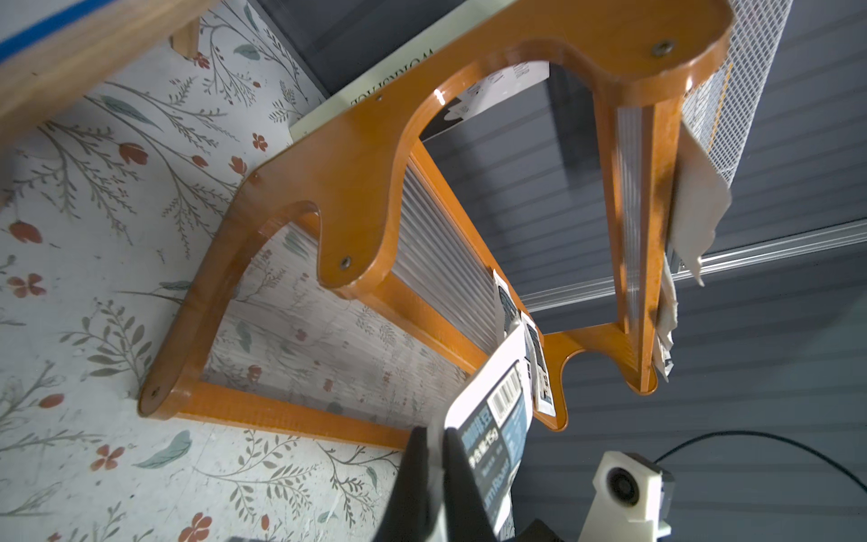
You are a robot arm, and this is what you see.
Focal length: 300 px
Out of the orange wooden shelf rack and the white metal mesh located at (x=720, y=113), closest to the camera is the orange wooden shelf rack.
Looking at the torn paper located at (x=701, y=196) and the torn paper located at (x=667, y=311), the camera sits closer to the torn paper located at (x=701, y=196).
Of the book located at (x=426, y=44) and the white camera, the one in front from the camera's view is the white camera.
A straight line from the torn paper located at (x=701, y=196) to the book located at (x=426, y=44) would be twenty-four centimetres long.
